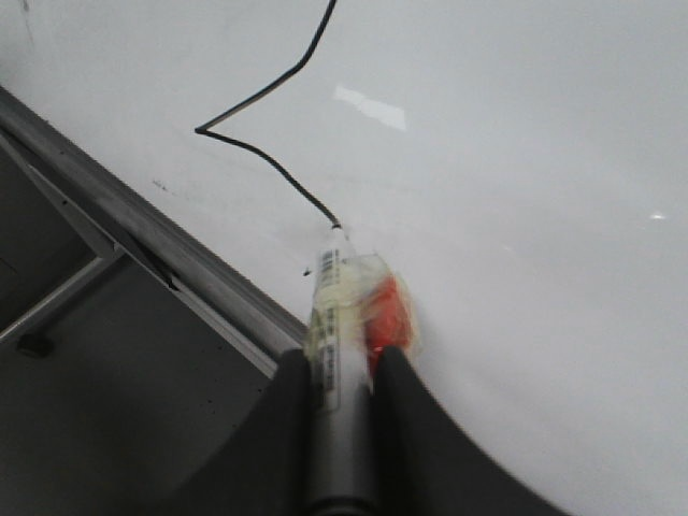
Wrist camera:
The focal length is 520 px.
Prompt: Estimate how far from the lens the point at (592, 275) is.
Response: about 16.1 centimetres

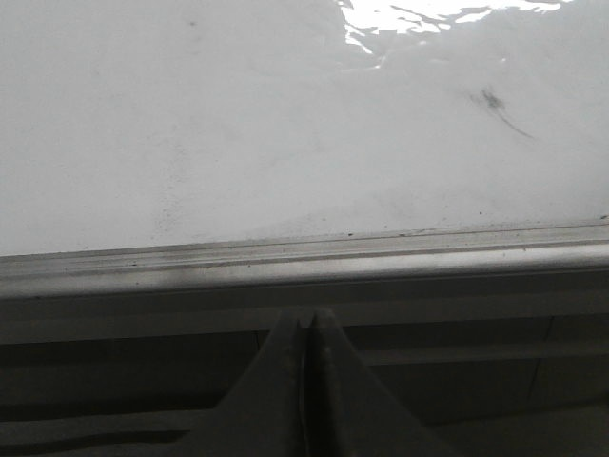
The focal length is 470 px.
Prompt: Estimate how far from the lens the point at (62, 69) is.
Response: about 20.8 centimetres

